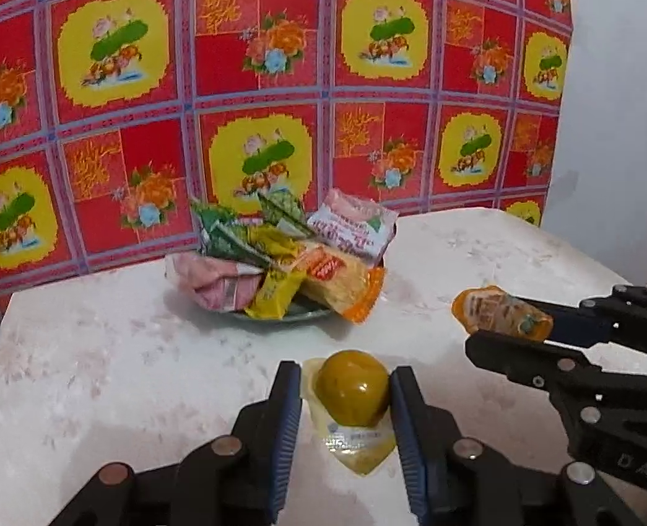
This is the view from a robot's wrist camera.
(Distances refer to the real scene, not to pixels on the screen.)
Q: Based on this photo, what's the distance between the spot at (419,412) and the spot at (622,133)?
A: Roughly 35.5in.
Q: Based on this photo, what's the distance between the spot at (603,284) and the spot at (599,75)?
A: Roughly 19.6in.
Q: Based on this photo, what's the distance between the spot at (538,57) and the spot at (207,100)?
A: Roughly 19.0in.
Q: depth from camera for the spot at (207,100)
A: I'd say 13.7in.
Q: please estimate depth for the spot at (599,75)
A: Approximately 20.4in.
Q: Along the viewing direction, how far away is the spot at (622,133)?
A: Its depth is about 24.4in.
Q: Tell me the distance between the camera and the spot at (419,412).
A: The camera is 3.6in from the spot at (419,412).
